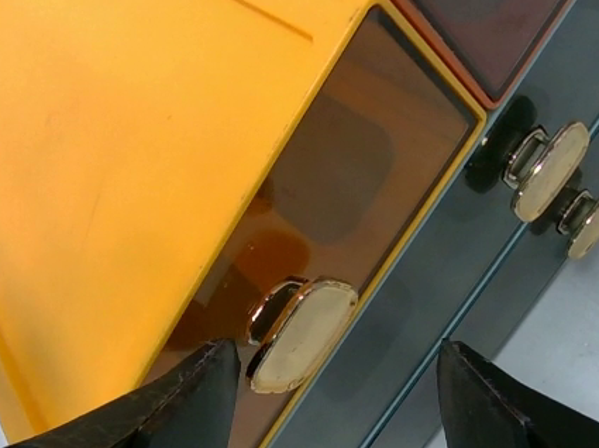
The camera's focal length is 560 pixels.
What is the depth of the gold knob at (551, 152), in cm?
19.0
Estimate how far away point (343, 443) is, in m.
0.245
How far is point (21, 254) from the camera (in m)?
0.191
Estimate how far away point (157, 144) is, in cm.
15.8
